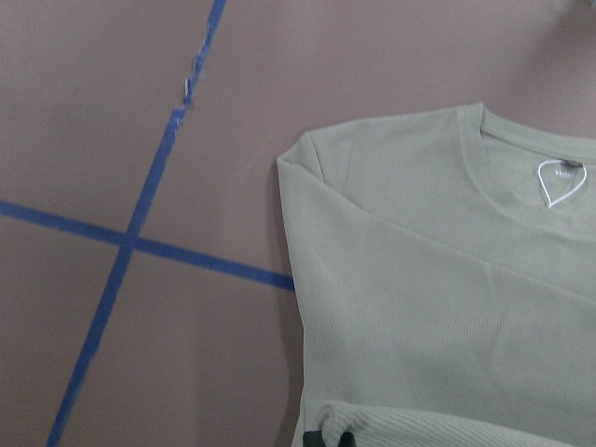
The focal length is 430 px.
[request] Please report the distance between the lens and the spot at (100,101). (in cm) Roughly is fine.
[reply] 34 cm
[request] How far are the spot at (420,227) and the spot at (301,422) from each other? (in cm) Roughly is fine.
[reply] 17 cm
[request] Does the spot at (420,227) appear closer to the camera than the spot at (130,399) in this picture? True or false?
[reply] false
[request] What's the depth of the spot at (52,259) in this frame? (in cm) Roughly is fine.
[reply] 30 cm
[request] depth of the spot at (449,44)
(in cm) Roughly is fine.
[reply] 42 cm
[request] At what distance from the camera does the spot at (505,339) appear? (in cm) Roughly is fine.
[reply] 33 cm
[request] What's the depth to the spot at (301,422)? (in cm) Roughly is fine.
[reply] 29 cm
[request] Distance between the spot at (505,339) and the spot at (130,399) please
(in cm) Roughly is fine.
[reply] 27 cm
